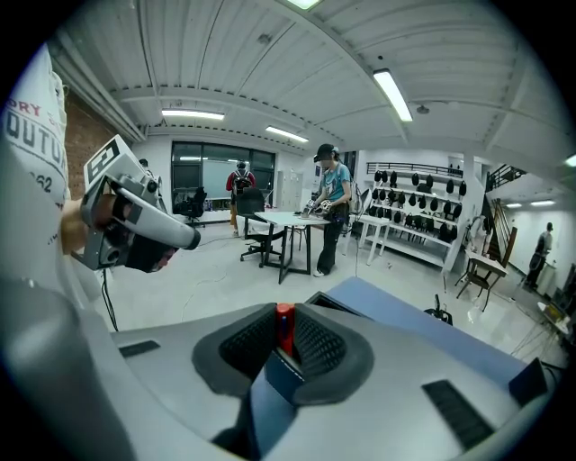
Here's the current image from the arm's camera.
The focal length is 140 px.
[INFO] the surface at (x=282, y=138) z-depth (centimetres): 354.3
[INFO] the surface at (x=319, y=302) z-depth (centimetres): 27.4
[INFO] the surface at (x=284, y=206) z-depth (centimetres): 468.3
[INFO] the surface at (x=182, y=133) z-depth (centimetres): 246.0
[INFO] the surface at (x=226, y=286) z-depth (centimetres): 138.8
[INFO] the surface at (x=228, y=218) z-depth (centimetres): 385.6
